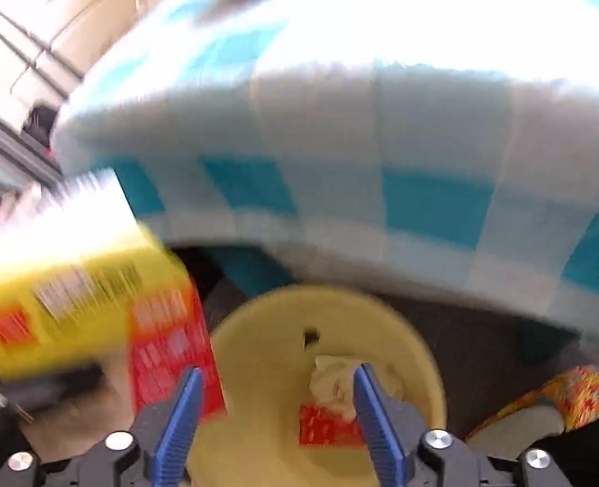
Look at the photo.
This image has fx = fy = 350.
Report the depth value at the red scrap at <327, 427>. Report lengths in cm. Answer in JSON.
Answer: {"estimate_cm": 41.1}
Report the depth value at the spot at <495, 45>. Report lengths in cm. Answer in JSON.
Answer: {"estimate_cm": 10.9}
Report the depth value at the crumpled white tissue at <338, 378>. Report lengths in cm. Answer in JSON.
Answer: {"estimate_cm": 42.9}
Report the depth value at the spot at <125, 352>. Report lengths in cm. Answer in JSON.
Answer: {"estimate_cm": 12.7}
